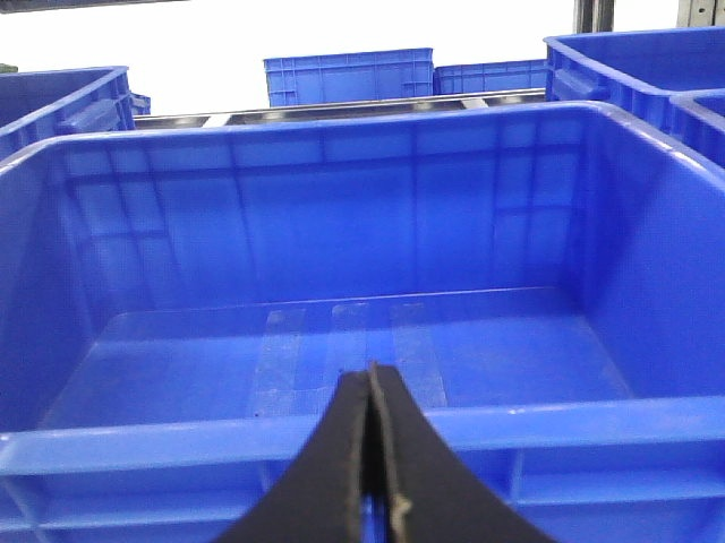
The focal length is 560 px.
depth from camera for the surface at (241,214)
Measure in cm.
44.9 cm or so.
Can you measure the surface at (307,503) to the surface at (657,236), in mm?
Roughly 326 mm.
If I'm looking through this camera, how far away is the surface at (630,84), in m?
Roughly 0.474 m from the viewpoint.
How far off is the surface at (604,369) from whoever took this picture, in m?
That's 0.397 m.
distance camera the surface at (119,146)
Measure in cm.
Somewhere near 42.3 cm.
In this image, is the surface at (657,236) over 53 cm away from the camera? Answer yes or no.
No.
